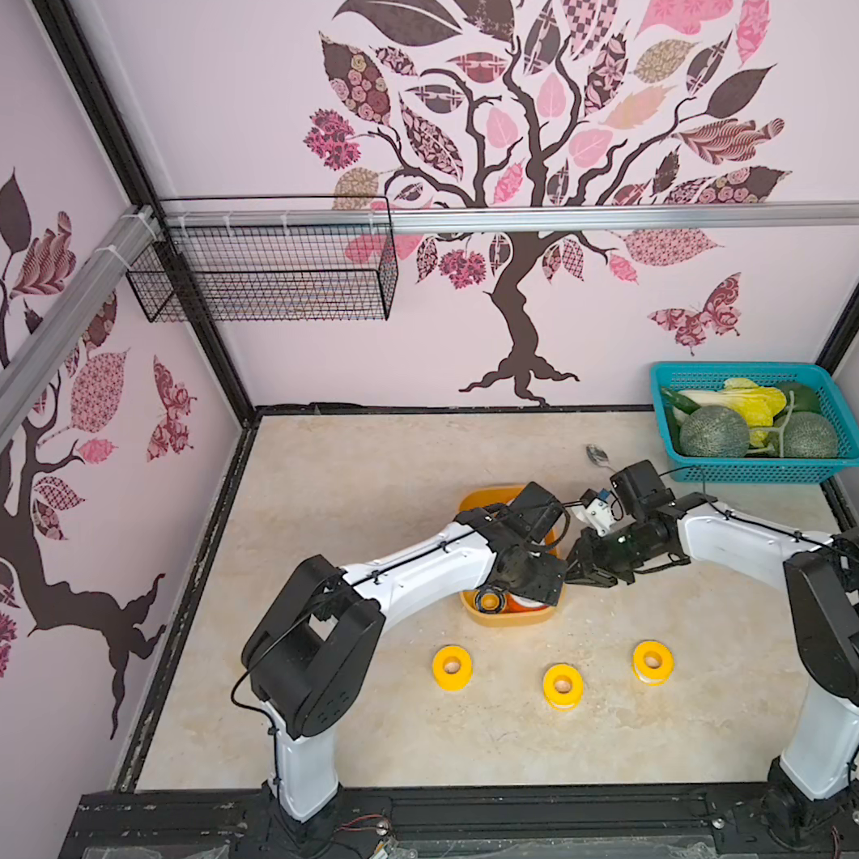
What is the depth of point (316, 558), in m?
0.521
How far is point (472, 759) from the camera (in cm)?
81.3
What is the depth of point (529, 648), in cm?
90.6
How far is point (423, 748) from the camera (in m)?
0.826
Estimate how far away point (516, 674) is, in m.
0.885
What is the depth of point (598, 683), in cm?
87.5
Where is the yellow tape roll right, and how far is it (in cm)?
(652, 661), 89.1 cm
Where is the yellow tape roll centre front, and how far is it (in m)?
(570, 699), 0.848 m
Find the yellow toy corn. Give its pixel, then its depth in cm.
(759, 406), 110.9 cm
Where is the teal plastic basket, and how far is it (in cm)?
(852, 452), 104.4 cm
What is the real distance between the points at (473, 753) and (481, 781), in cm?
4.0
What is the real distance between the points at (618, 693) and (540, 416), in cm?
58.6
